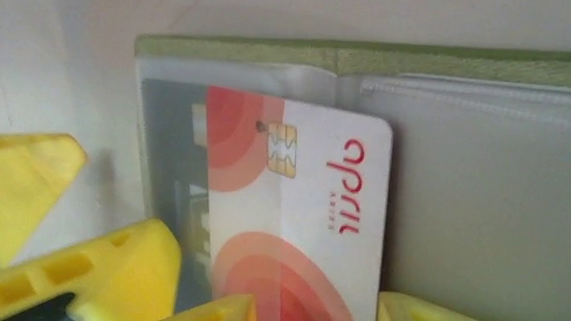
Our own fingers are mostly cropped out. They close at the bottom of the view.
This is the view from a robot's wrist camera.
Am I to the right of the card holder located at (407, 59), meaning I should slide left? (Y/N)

N

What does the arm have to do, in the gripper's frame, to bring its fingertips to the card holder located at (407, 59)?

1.7 cm to the right / 4.9 cm up / 1.6 cm forward

